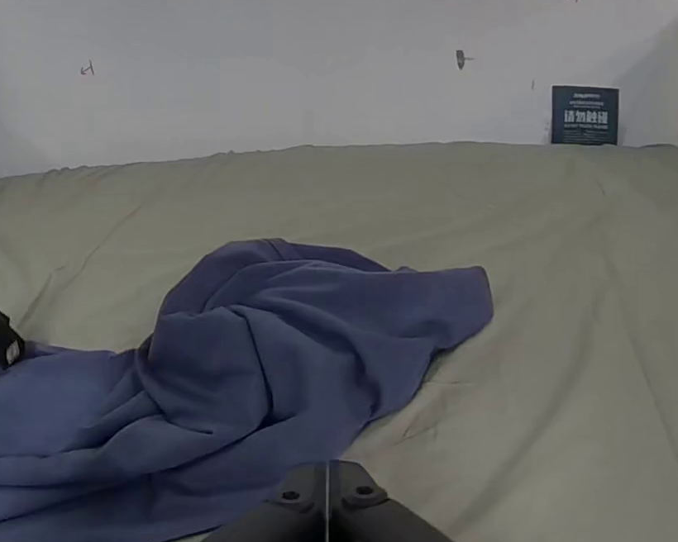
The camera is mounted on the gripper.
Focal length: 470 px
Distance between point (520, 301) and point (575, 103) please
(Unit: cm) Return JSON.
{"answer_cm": 82.7}
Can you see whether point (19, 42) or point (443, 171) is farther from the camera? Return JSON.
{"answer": "point (19, 42)"}
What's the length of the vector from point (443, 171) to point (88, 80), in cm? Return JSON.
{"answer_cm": 100.3}
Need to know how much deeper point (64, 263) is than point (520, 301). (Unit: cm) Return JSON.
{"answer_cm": 14.8}
